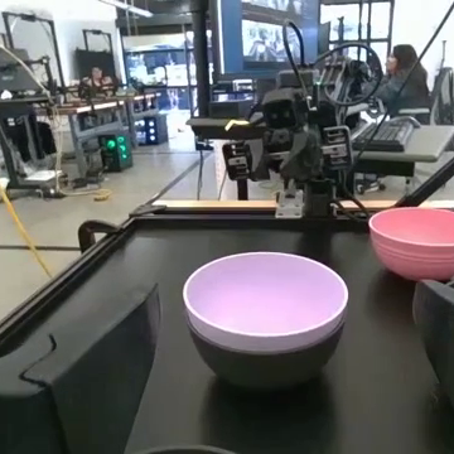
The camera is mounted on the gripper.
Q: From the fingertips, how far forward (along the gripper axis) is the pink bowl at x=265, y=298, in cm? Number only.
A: 29.3
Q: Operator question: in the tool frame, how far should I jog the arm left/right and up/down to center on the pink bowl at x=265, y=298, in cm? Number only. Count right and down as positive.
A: [0.2, 16.3]
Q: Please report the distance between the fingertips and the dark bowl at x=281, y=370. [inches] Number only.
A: 9.6
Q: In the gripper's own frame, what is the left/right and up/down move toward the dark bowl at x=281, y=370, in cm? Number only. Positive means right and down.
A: [1.3, 16.6]
